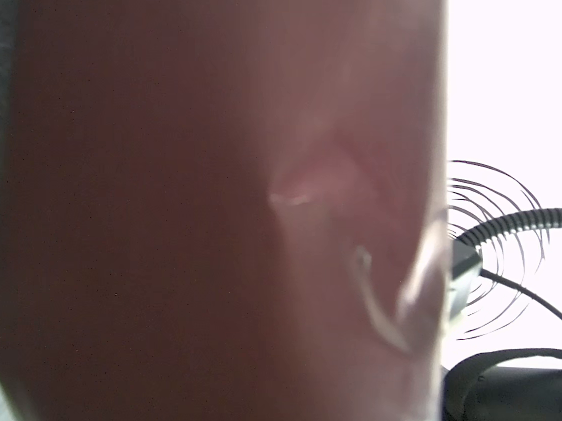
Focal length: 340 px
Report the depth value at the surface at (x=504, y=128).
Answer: around 604 mm
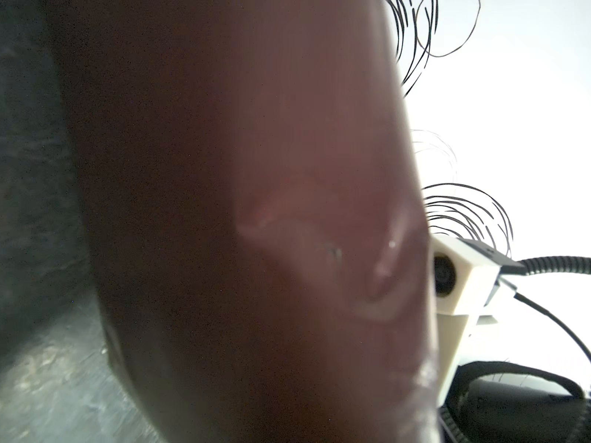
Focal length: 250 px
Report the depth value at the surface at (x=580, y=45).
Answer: around 455 mm
